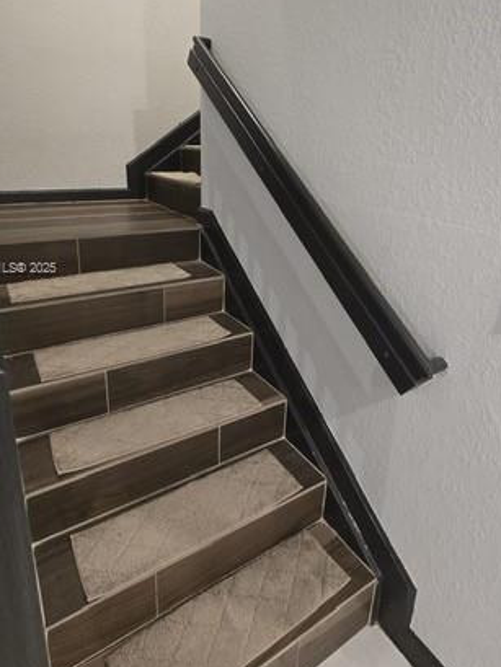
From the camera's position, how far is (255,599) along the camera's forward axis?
52.7 inches

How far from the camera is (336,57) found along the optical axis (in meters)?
1.10

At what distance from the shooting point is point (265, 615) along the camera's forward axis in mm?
1299

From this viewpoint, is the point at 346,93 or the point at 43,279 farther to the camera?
the point at 43,279

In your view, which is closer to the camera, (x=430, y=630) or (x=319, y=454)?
(x=430, y=630)

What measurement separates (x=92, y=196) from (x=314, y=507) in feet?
6.61

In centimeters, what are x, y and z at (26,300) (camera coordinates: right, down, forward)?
(-75, -12, 151)

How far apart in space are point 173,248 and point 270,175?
737 mm

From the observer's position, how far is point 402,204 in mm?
1036

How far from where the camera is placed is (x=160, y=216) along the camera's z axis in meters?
2.20

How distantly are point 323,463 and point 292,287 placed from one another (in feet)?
1.93

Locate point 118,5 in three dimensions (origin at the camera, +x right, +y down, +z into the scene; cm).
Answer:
(-73, -182, 221)

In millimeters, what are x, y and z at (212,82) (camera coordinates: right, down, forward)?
(-140, -937, 1519)

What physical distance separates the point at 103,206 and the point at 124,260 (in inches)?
28.8

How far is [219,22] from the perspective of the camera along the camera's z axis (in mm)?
1558

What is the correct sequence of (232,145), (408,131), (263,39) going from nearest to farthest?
(408,131), (263,39), (232,145)

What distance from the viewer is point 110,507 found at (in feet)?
4.44

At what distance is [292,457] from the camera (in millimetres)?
1607

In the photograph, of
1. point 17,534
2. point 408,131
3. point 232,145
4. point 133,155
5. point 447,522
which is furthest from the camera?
point 133,155

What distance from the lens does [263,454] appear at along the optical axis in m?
1.62

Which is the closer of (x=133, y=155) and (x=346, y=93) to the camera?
(x=346, y=93)

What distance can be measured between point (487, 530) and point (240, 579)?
0.70m

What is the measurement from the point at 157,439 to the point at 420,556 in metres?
0.79
